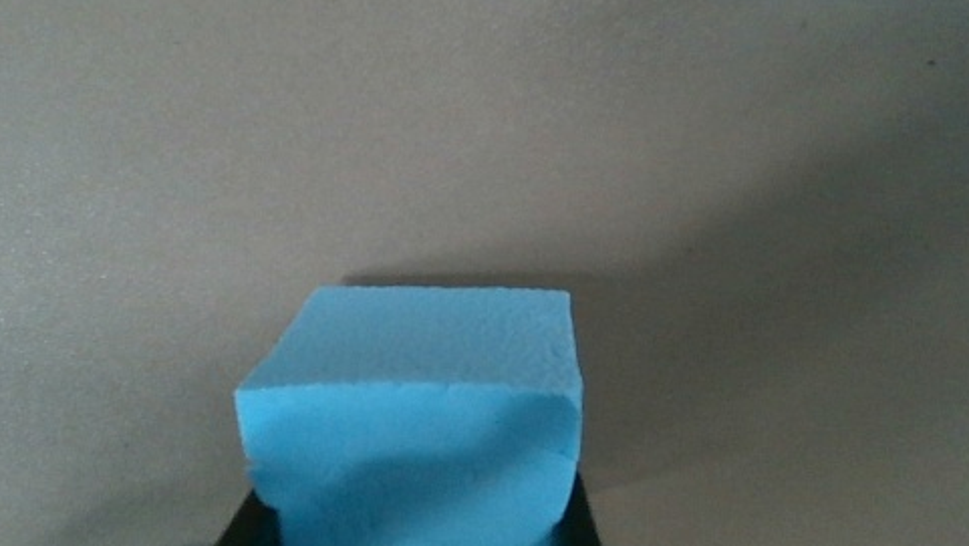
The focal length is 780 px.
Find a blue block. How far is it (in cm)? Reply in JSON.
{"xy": [411, 414], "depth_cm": 12.7}
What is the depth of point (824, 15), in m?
0.188
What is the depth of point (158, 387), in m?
0.185
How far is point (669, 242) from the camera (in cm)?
19.2
